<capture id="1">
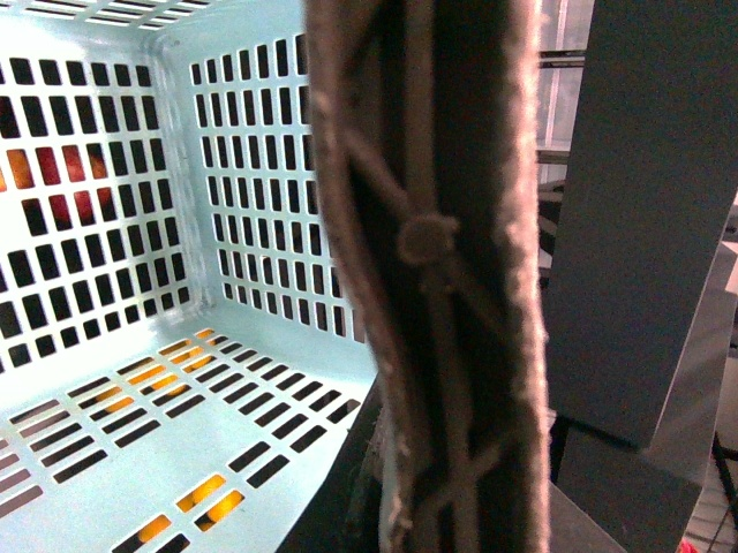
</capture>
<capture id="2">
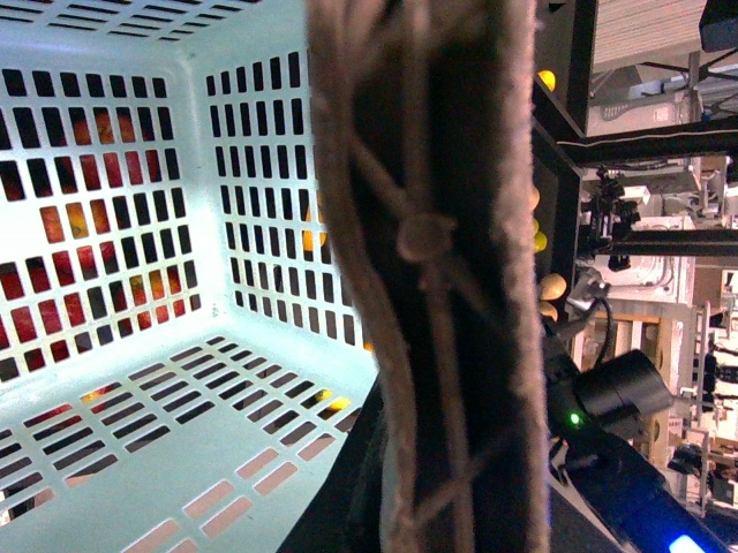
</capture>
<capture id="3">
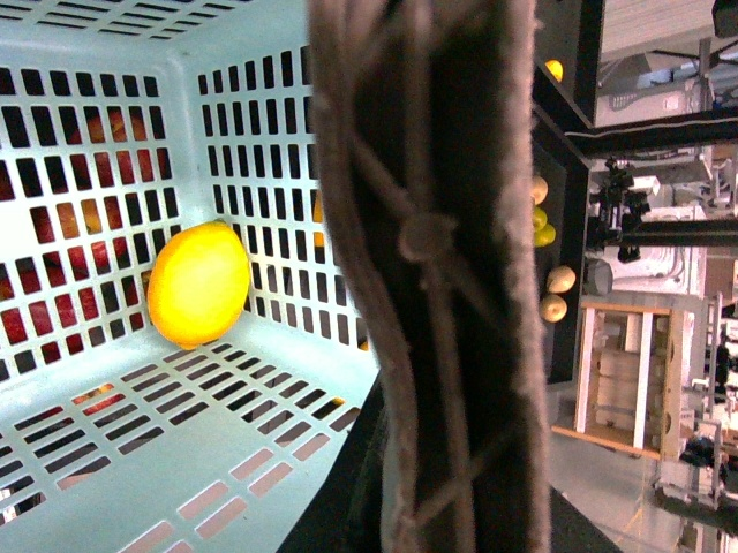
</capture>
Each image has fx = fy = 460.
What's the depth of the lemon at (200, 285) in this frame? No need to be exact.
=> Around 0.31 m
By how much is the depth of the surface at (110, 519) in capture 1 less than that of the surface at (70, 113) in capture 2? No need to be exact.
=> 0.05 m
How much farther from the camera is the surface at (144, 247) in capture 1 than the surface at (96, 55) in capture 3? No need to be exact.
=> 0.05 m
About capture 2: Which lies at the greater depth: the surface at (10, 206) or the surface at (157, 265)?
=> The surface at (157, 265)
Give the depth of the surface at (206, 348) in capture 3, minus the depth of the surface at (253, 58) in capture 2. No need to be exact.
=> 0.05 m
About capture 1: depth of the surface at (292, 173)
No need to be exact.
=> Around 0.29 m
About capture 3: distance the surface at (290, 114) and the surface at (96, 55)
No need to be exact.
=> Around 0.11 m
